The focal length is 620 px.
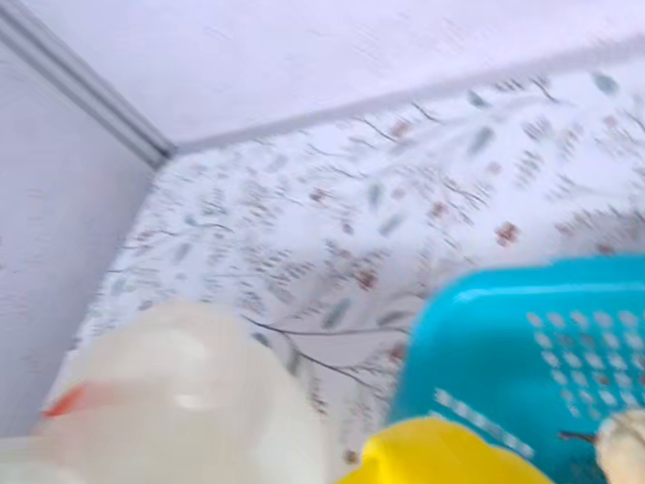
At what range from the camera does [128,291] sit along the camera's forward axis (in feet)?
2.341

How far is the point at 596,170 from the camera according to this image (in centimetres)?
39.8

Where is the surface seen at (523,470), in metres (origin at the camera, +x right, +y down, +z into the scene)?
(0.029, 0.031, 0.083)

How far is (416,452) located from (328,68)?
0.588 metres

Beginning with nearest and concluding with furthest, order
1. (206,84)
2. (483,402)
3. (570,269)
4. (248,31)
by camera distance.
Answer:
1. (570,269)
2. (483,402)
3. (248,31)
4. (206,84)

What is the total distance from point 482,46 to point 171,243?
0.380m

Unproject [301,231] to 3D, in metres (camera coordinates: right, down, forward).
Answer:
(-0.013, -0.006, 0.573)

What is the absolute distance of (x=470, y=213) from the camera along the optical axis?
0.452 meters

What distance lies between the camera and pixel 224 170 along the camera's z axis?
0.726 metres

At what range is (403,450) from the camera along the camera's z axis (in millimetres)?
85

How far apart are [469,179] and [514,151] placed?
1.53 inches

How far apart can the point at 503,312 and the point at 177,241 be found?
1.625 feet

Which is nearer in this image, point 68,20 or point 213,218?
point 213,218

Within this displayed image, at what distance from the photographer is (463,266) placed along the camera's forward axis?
42.9cm

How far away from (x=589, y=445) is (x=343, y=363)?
0.200 meters

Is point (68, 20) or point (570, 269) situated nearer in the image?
point (570, 269)

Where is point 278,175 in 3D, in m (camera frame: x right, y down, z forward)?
(-0.037, -0.059, 0.650)

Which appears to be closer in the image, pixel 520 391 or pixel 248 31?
pixel 520 391

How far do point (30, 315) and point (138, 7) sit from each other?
13.52 inches

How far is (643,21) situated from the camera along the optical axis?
453mm

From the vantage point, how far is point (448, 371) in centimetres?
27.8

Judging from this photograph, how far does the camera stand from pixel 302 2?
0.591 m

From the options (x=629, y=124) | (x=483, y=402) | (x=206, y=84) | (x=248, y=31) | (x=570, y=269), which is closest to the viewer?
(x=570, y=269)
